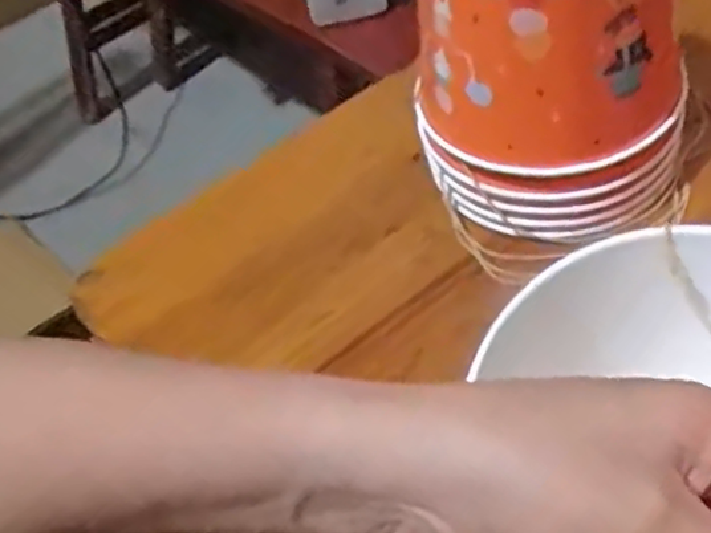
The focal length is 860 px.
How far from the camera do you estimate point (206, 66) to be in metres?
1.804

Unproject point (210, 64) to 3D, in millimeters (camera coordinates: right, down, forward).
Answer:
(-284, -409, 1803)

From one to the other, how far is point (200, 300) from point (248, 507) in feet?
0.985

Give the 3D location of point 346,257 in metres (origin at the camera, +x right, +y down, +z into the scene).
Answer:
(-0.004, -0.006, 0.533)

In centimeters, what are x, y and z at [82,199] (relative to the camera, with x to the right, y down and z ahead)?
(-50.2, -13.2, 176.7)

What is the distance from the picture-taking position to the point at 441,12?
436mm

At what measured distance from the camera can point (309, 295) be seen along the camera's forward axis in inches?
20.63

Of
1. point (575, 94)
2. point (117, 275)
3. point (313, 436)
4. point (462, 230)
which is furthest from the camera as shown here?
point (117, 275)

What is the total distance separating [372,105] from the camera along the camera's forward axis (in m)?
0.611

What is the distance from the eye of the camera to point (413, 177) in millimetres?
562

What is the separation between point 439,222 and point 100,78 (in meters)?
1.379

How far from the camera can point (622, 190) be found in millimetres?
489

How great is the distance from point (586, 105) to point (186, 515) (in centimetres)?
28.5

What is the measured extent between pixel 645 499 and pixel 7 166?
1.809m

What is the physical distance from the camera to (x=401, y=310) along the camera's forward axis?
50.5 centimetres

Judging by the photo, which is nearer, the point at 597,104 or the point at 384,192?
the point at 597,104

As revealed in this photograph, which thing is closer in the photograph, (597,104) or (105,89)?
(597,104)

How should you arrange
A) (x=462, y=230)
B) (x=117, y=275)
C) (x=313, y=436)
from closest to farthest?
(x=313, y=436) < (x=462, y=230) < (x=117, y=275)

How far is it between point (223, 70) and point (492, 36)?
57.28 inches

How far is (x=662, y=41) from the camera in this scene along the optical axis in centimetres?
42.8

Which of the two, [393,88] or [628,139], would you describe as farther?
[393,88]

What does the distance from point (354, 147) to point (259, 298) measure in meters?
0.128

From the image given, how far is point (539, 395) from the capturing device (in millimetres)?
229
